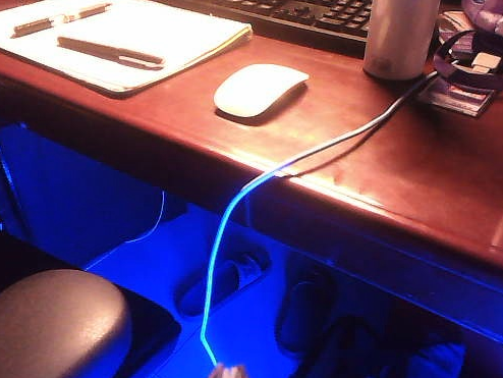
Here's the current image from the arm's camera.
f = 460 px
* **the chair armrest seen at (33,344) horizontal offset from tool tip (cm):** left: 13.7
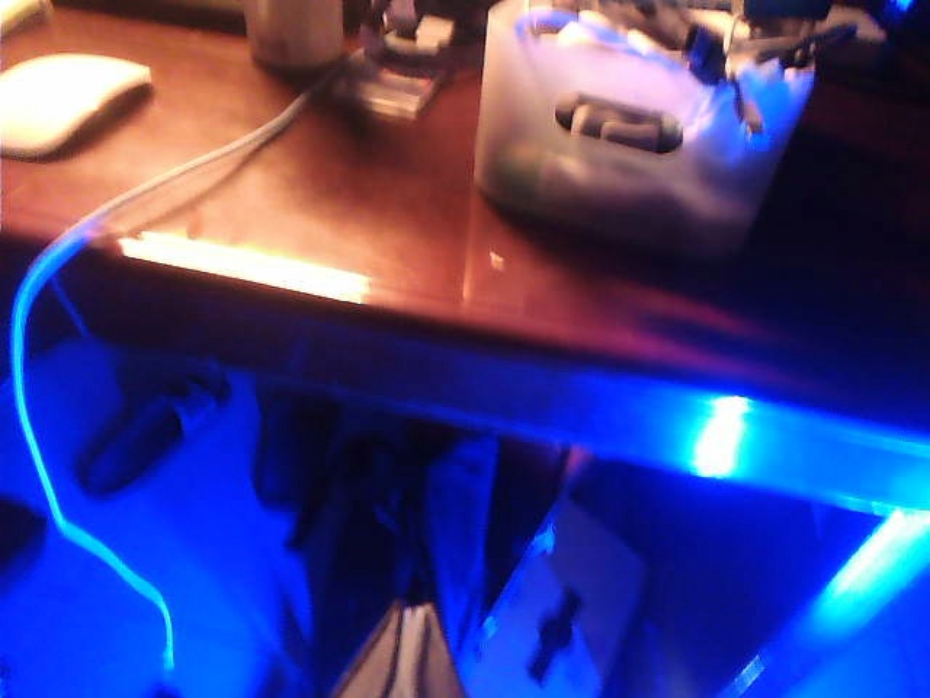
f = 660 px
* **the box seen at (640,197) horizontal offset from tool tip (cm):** right: 8.5
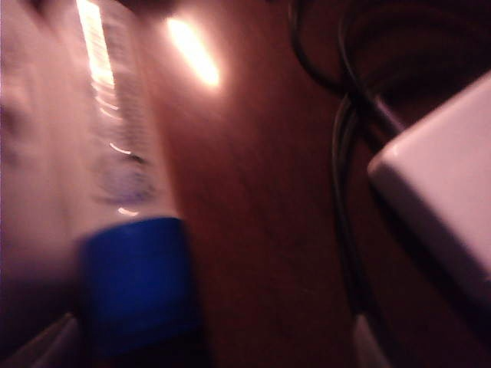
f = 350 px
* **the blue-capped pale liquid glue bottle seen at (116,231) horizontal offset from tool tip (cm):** left: 3.9
